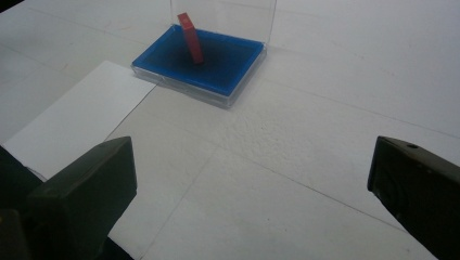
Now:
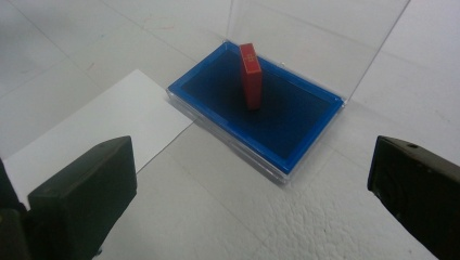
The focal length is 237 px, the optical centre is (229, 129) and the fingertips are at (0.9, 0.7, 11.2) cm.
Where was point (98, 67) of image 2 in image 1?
[71, 66]
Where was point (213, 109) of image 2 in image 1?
[170, 70]
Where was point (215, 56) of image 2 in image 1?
[166, 36]
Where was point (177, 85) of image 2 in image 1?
[139, 59]
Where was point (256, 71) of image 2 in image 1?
[190, 27]
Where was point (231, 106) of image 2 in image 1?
[182, 65]
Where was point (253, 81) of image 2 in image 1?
[190, 37]
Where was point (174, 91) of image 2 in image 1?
[137, 64]
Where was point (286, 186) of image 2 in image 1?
[232, 109]
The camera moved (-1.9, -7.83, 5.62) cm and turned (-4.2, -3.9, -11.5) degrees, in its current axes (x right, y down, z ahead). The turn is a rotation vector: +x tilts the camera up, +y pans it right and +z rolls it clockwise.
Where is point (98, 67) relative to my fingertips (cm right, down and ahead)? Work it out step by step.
Match in image 1: (71, 66)
Lens distortion: small
Corrected for the turn = (71, 66) rotated by (4.2, 3.9, 11.5) degrees = (106, 21)
Disparity in y = 21 − 67 = -46 px
Pixels from centre = 21 − 129 = -108 px
Depth = (focal length × move down − pixels from centre × move ahead) ÷ disparity = (237 × (-7.83) − (-108) × 5.62) ÷ (-46) = (-1855.71 − (-606.96)) ÷ (-46) = -1248.75 ÷ (-46) = 27.1 cm
Right of the camera ≈ -15.1 cm
Down from the camera ≈ -7.2 cm
Offset = (right, down, depth) − fingertips = (-15.1, -7.2, 27.1) − (0.9, 0.7, 11.2) = (-16.0, -7.9, 15.9) cm
Is that point where the fingertips would close? no
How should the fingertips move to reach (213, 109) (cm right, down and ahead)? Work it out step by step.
Match in image 1: (170, 70)
Lens distortion: small
Corrected for the turn = (170, 70) rotated by (4.2, 3.9, 11.5) degrees = (200, 43)
Disparity in y = 43 − 109 = -66 px
Pixels from centre = 43 − 129 = -86 px
Depth = (focal length × move down − pixels from centre × move ahead) ÷ disparity = (237 × (-7.83) − (-86) × 5.62) ÷ (-66) = (-1855.71 − (-483.32)) ÷ (-66) = -1372.39 ÷ (-66) = 20.8 cm
Right of the camera = (x − centre x) × depth ÷ focal length = (213 − 229) × 20.8 ÷ 237 = -1.4 cm
Down from the camera = (y − centre y) × depth ÷ focal length = (109 − 129) × 20.8 ÷ 237 = -1.8 cm
Offset = (right, down, depth) − fingertips = (-1.4, -1.8, 20.8) − (0.9, 0.7, 11.2) = (-2.3, -2.5, 9.6) cm
Is that point where the fingertips would close? no
